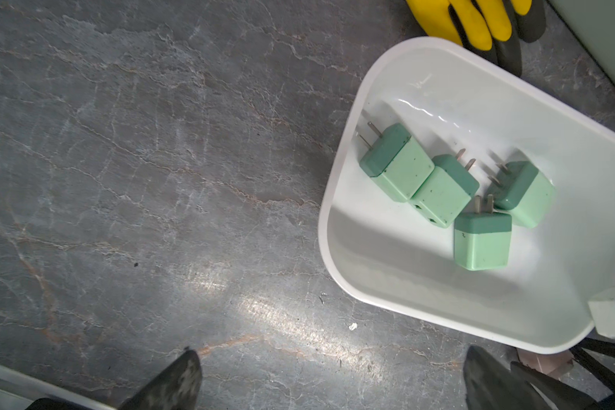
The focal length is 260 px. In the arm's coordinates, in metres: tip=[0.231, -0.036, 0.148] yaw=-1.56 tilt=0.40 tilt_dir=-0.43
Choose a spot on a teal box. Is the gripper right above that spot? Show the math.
Teal box: pixel (396, 162)
Where the gripper would land: (298, 271)
Error right in the picture ≈ 0.074 m
Error up in the picture ≈ 0.085 m
Picture right, in the arm's axes = (cos(yaw), sin(yaw)) = (cos(-1.56), sin(-1.56)) = (0.011, -1.000)
Picture up, in the arm's axes = (-sin(yaw), cos(yaw)) = (1.000, 0.011)
Move = error right × picture right + error up × picture up = 0.074 × (0.011, -1.000) + 0.085 × (1.000, 0.011) = (0.086, -0.073) m
Goal = tip + move = (0.231, -0.036) + (0.086, -0.073) = (0.317, -0.109) m
Distance to move = √(0.086² + (-0.073)²) = 0.113 m
Lined up (within 0.02 m)? 0.113 ≥ 0.02, so no
